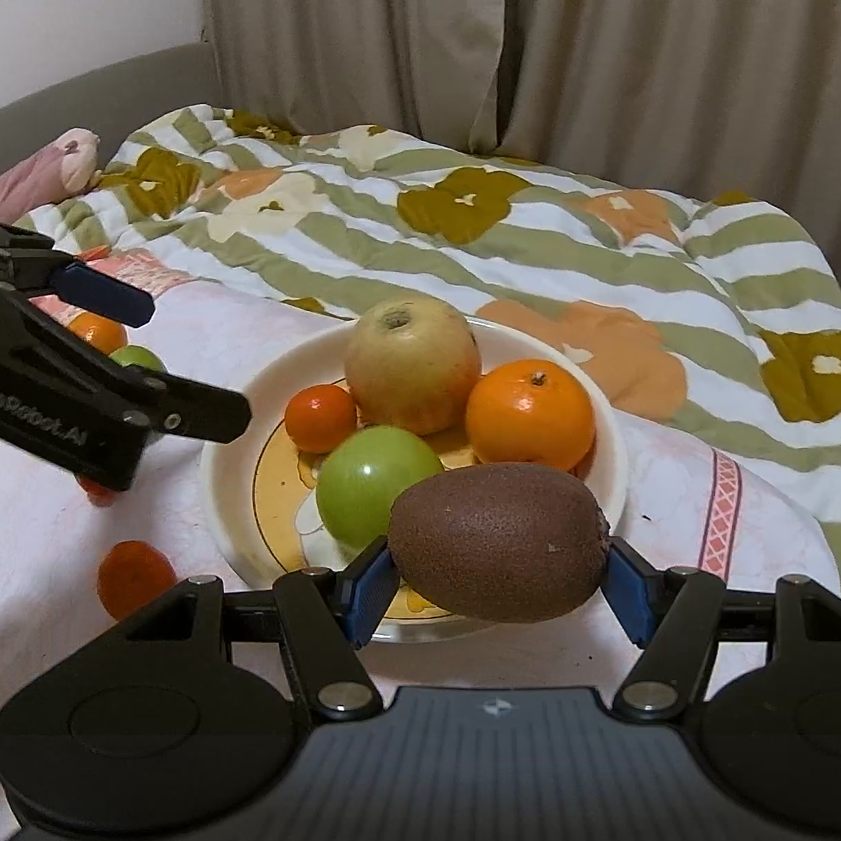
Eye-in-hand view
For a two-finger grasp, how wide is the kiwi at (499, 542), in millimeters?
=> Around 55 mm, I'd say.
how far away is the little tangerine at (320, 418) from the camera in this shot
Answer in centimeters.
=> It's 24.1 cm away.
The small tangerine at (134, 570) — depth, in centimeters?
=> Roughly 17.4 cm from the viewpoint.
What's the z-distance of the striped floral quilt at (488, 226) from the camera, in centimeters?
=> That's 83.1 cm.
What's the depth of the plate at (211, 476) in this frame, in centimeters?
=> It's about 20.9 cm away.
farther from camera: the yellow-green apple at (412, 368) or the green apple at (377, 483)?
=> The yellow-green apple is farther.
